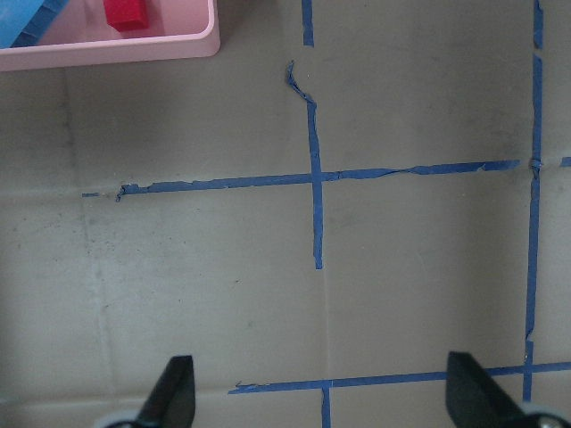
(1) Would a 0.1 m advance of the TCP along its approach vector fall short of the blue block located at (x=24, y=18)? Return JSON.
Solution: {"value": true}
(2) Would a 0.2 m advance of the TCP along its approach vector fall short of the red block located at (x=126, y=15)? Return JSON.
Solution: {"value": true}
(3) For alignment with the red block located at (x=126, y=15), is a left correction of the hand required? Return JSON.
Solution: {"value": true}
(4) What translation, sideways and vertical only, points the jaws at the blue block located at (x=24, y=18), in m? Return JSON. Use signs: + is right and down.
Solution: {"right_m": -0.256, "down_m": -0.213}
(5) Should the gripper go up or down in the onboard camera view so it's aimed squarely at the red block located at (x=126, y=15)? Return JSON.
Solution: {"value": "up"}
